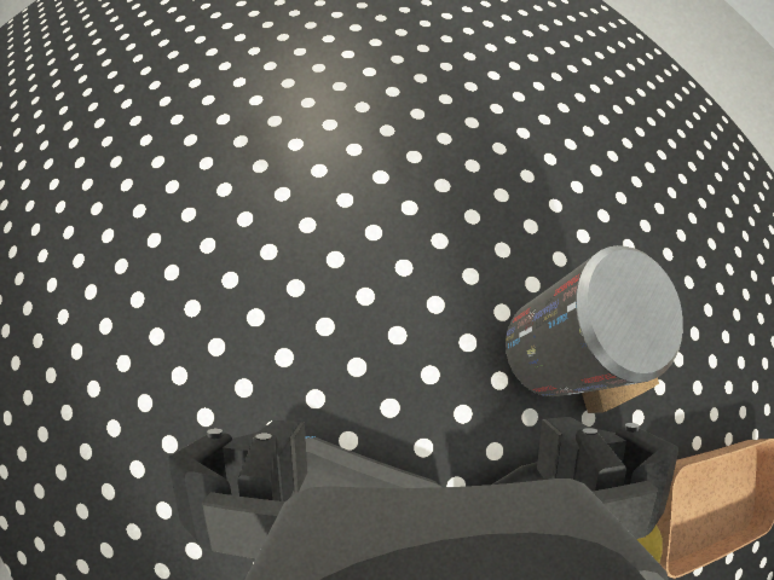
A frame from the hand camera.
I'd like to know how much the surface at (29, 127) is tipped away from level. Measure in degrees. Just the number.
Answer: 0
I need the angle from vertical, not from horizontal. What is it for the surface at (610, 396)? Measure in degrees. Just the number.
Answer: 90
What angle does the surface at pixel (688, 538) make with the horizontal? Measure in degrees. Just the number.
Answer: 0
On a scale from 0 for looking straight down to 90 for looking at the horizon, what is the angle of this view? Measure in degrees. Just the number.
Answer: 18
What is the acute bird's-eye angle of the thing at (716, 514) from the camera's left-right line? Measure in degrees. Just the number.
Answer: 1
